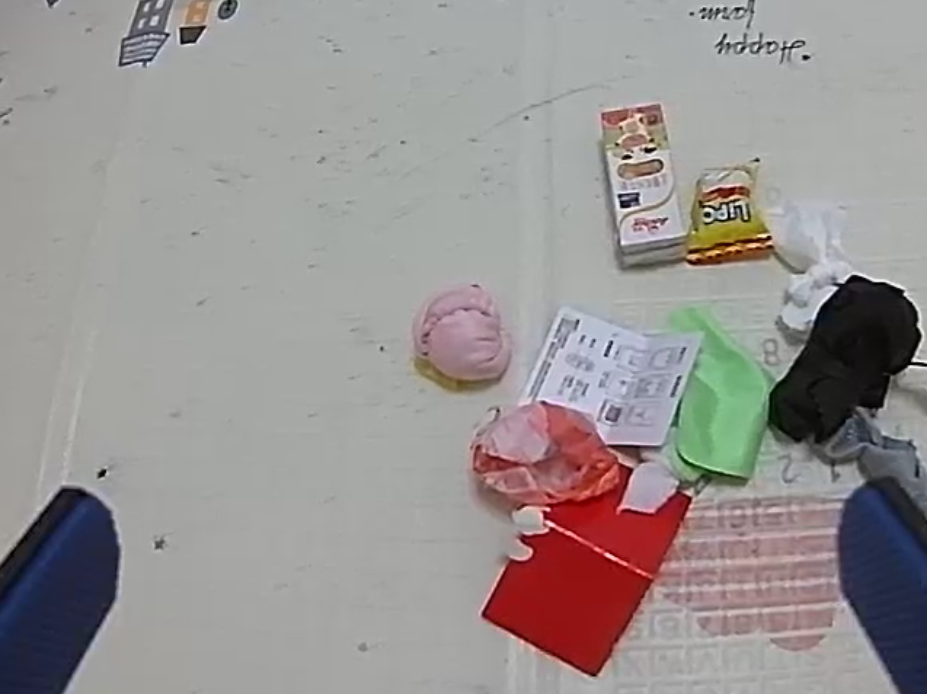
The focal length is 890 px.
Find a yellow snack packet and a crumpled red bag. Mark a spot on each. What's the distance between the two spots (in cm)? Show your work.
Yellow snack packet: at (729, 214), depth ≈ 66.2 cm
Crumpled red bag: at (537, 459), depth ≈ 55.5 cm
Offset in the image plane ≈ 22.2 cm
Depth offset = 66.2 - 55.5 = 10.7 cm
Straight-line distance = sqrt(offset in the image plane^2 + depth offset^2) = sqrt(22.2^2 + 10.7^2) = 24.6 cm
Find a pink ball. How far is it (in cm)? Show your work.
Pixel: (464, 330)
Edge pixels: (444, 291), (475, 385)
Apparent size = sqrt((475 - 444)^2 + (385 - 291)^2) = 99 px
True size ≈ 7.1 cm
Distance from the camera = focal length * true size / apparent size = 890 * 7.1 / 99 = 63.8 cm
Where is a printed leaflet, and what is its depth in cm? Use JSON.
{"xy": [610, 374], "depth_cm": 63.8}
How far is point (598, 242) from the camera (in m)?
0.691
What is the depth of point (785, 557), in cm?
55.3
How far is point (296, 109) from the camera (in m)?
0.803
